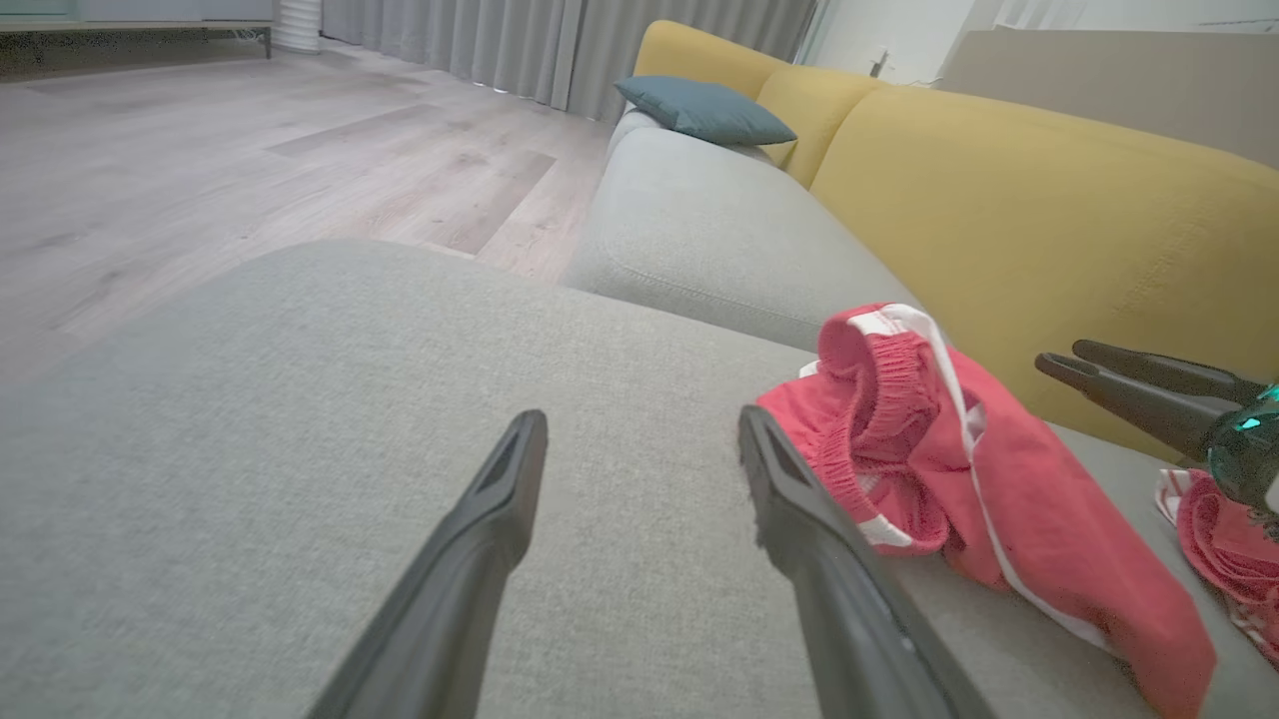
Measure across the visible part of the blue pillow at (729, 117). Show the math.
Real span ≈ 64.6 cm
Opposite edges: (617, 82), (795, 139)
Span in pixels = √((795 − 617)² + (139 − 82)²) = 187 px
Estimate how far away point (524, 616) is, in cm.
18.0
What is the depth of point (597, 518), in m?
0.221
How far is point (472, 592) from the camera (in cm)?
6.7
